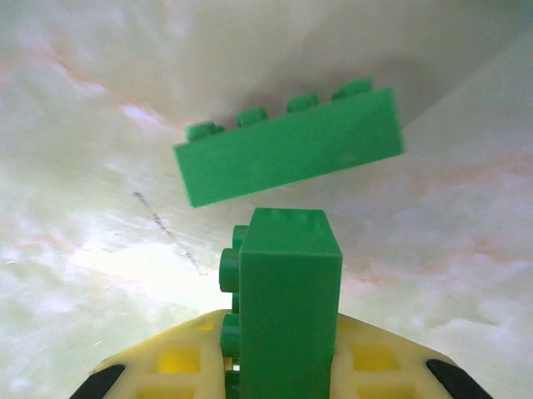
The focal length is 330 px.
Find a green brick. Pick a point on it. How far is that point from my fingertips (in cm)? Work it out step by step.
Where the fingertips would meet: pixel (274, 326), depth ≈ 9.3 cm
Green brick: pixel (352, 130), depth ≈ 9.0 cm
Ahead = object depth − fingertip depth = 9.0 − 9.3 = -0.3 cm
Right of the fingertips ≈ 2.1 cm
Down from the fingertips ≈ -5.6 cm
Total distance = √(ahead² + right² + down²) = √((-0.3)² + 2.1² + (-5.6)²) = 6.0 cm
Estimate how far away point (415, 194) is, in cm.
12.3
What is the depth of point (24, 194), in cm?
13.0
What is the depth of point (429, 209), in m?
0.124
